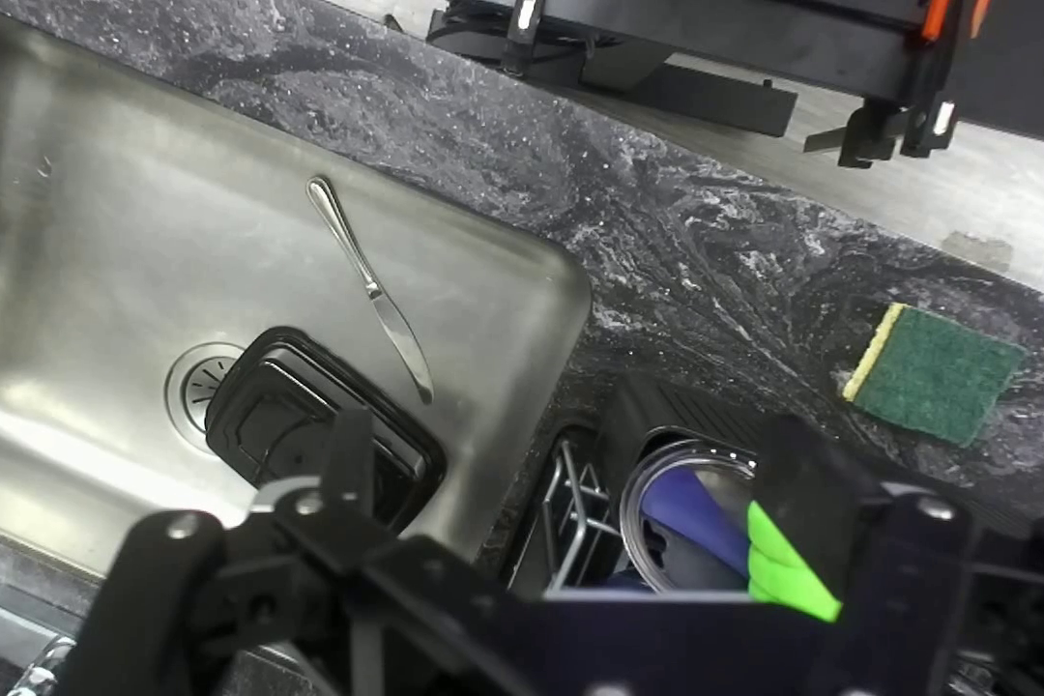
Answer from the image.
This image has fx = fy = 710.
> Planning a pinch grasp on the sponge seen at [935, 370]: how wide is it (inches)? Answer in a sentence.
The physical width of the sponge seen at [935, 370] comes out to 3.5 inches.
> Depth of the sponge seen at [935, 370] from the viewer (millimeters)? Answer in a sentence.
From the lens, the sponge seen at [935, 370] is about 458 millimeters away.
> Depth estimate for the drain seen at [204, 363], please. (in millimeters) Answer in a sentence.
Relative to the camera, the drain seen at [204, 363] sits at a depth of 681 millimeters.
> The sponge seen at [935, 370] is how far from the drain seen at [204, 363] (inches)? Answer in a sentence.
The estimated distance from the sponge seen at [935, 370] to the drain seen at [204, 363] is 23.1 inches.
